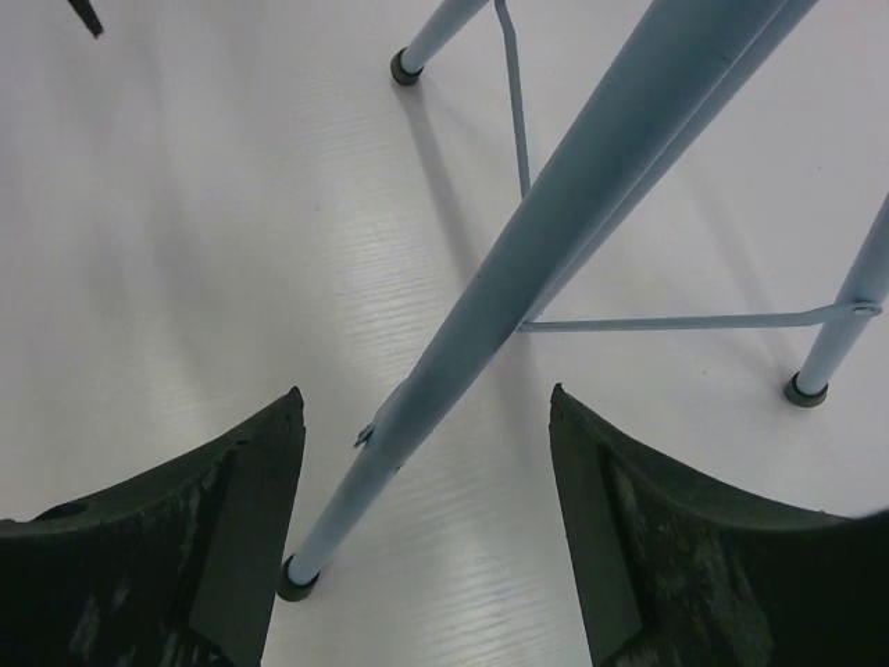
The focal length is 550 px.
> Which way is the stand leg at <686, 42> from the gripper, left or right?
right
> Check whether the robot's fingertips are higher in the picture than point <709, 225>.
no
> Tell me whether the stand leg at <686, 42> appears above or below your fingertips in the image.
above
